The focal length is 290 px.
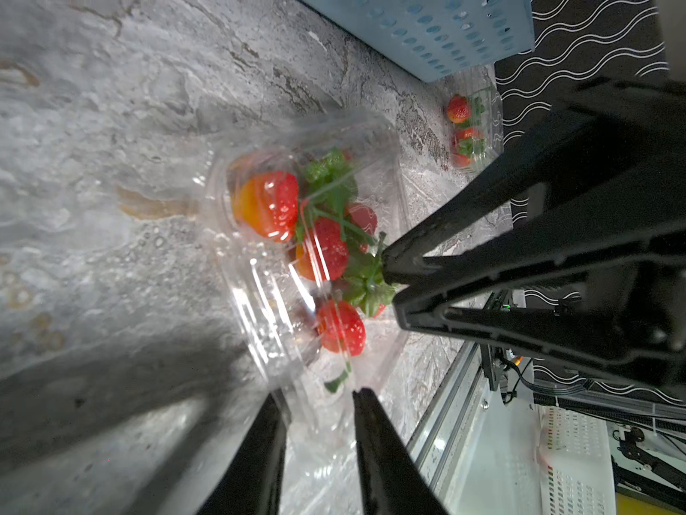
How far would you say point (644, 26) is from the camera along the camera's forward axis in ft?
1.689

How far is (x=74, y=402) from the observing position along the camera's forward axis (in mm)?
69

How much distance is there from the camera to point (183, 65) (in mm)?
92

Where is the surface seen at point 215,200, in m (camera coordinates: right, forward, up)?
(-0.046, 0.100, 0.019)

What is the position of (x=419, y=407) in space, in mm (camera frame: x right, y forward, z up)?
(57, 226, -106)

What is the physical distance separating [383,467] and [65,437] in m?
0.077

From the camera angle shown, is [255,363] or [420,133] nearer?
[255,363]

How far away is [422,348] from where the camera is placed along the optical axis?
23.6 centimetres

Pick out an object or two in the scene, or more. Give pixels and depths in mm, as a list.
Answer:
- container (256, 289): 111 mm

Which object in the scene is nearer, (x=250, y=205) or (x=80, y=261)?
(x=80, y=261)

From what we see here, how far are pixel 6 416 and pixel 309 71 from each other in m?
0.157

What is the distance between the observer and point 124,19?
7.9cm

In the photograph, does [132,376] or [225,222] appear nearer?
[132,376]

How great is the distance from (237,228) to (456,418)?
0.906ft

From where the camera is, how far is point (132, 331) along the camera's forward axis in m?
0.079

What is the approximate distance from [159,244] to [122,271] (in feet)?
0.040

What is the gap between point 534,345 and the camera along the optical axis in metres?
0.101

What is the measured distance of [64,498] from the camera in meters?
0.068
